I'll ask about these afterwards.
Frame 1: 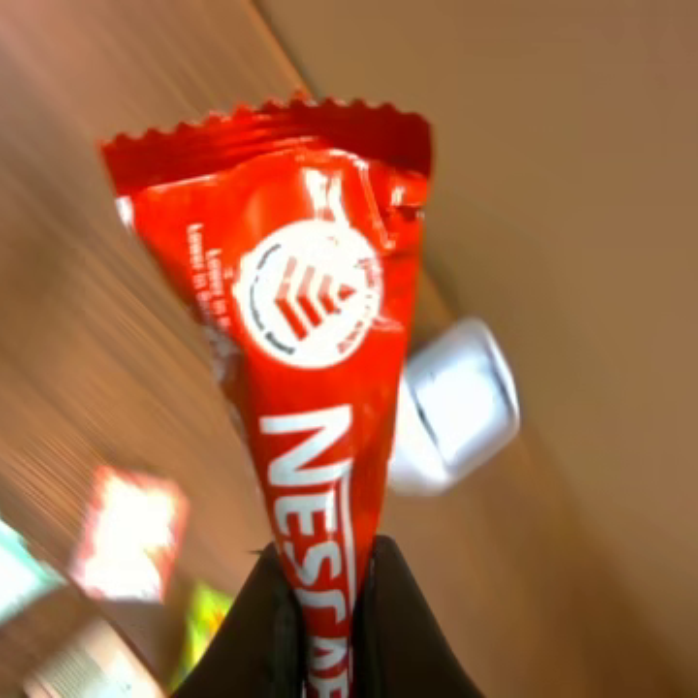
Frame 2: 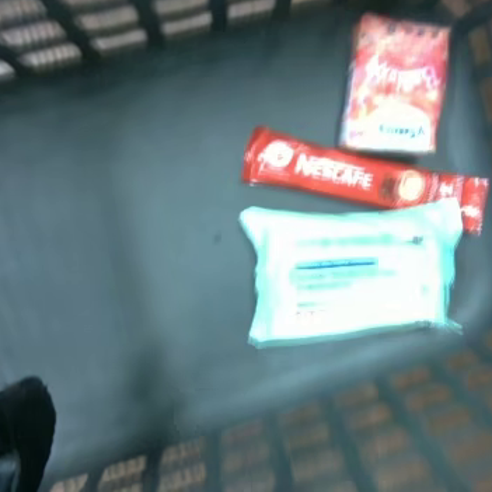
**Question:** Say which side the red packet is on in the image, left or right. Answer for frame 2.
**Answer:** right

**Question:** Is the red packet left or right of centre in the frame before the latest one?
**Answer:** left

